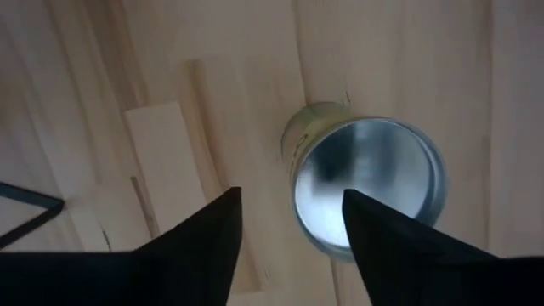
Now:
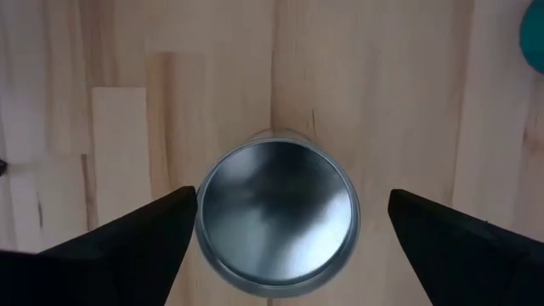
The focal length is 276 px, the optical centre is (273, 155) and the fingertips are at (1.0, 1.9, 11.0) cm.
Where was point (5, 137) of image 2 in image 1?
[55, 176]
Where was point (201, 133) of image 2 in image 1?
[240, 131]
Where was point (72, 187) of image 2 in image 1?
[130, 209]
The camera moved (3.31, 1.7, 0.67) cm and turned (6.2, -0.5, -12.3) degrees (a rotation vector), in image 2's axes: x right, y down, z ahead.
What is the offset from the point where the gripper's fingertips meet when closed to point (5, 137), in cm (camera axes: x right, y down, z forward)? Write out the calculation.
Same point in image 1: (55, 176)
Lens distortion: small
With the camera's turn undone = (55, 176) rotated by (-6.2, 0.5, 12.3) degrees = (55, 159)
Shift in x = 55 - 5 = 50 px
Pixels from centre = 55 - 273 = -218 px
Depth = (focal length × move right - pixels from centre × move ahead) / shift = (276 × 3.31 - (-218) × 0.67) / 50 = (913.56 - (-146.06)) / 50 = 1059.62 / 50 = 21.2 cm
Right of the camera ≈ -20.9 cm
Down from the camera ≈ -1.4 cm
From the fingertips = (right, down, depth) - fingertips = (-20.9, -1.4, 21.2) - (1.0, 1.9, 11.0) = (-21.9, -3.3, 10.2) cm
Between the fingers? no
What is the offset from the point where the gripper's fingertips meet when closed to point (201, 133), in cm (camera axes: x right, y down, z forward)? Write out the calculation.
Same point in image 1: (240, 131)
Lens distortion: small
With the camera's turn undone = (240, 131) rotated by (-6.2, 0.5, 12.3) degrees = (245, 155)
Shift in x = 245 - 201 = 44 px
Pixels from centre = 245 - 273 = -28 px
Depth = (focal length × move right - pixels from centre × move ahead) / shift = (276 × 3.31 - (-28) × 0.67) / 44 = (913.56 - (-18.76)) / 44 = 932.32 / 44 = 21.2 cm
Right of the camera = (x - centre x) × depth / focal length = (201 - 273) × 21.2 / 276 = -5.5 cm
Down from the camera = (y - centre y) × depth / focal length = (133 - 155) × 21.2 / 276 = -1.7 cm
From the fingertips = (right, down, depth) - fingertips = (-5.5, -1.7, 21.2) - (1.0, 1.9, 11.0) = (-6.5, -3.6, 10.2) cm
Between the fingers? no
